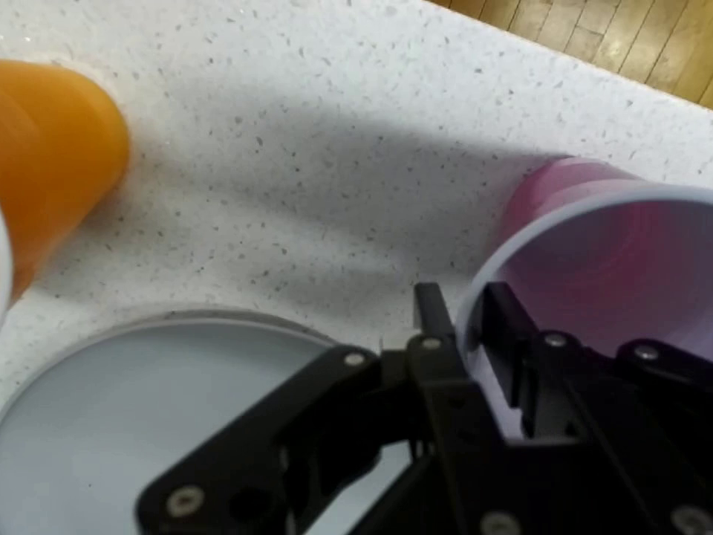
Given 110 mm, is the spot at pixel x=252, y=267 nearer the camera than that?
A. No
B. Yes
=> A.
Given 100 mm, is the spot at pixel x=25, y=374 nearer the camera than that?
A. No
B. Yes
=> A.
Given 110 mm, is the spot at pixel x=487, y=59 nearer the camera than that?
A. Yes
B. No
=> B.
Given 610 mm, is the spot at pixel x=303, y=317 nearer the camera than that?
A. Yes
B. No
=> A.
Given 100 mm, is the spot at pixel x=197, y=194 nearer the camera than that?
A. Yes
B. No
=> B.
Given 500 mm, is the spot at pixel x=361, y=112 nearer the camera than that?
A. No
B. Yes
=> B.
